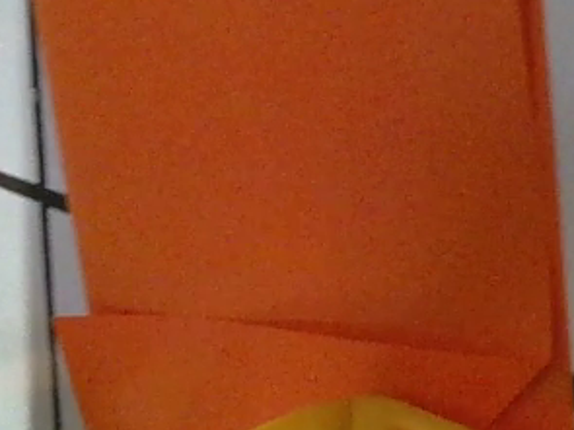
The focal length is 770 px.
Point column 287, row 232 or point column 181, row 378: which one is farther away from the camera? Point column 181, row 378 is more distant.
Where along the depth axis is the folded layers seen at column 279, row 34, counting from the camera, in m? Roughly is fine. Close to 0.10 m.
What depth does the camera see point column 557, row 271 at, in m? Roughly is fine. Looks like 0.08 m.
